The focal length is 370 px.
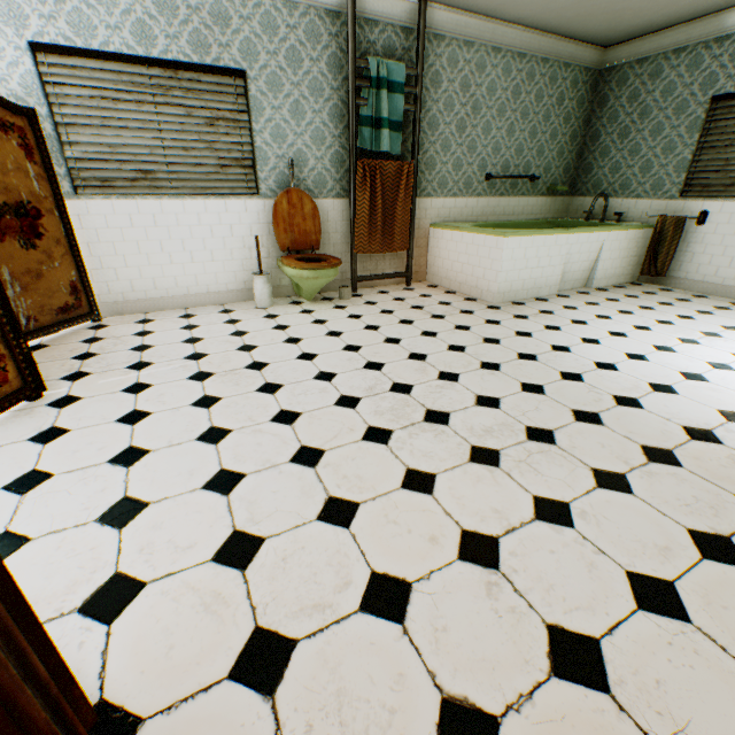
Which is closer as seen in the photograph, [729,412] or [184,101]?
[729,412]

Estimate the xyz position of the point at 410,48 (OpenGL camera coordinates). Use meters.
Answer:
(0.51, 3.78, -4.36)

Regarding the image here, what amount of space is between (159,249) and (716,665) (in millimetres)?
4887

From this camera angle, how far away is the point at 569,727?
0.94 meters

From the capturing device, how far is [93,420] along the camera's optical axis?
2189mm

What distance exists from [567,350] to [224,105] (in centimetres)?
417

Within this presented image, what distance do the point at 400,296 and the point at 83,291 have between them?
11.4 feet

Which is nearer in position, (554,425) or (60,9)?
(554,425)

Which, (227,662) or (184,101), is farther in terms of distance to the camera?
(184,101)

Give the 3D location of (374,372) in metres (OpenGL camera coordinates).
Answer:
(0.06, -0.04, -2.80)

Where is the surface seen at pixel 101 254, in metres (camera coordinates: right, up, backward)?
(-2.74, 1.16, -3.78)

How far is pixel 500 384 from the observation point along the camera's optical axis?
2.64 metres

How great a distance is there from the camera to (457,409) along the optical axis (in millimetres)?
2324

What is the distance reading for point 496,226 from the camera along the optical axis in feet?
18.8

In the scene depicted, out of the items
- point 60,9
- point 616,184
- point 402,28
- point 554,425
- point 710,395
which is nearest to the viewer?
point 554,425

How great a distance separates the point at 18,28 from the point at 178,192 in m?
1.52

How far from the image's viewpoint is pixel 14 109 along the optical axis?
2953 mm

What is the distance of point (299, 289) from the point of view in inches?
183

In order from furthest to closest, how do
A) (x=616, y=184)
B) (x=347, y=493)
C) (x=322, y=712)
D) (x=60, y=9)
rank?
(x=616, y=184)
(x=60, y=9)
(x=347, y=493)
(x=322, y=712)

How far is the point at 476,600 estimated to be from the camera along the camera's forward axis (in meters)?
1.23

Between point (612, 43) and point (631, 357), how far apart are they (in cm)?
526

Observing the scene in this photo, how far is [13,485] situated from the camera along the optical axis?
5.60 ft

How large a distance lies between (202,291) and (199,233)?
64 centimetres
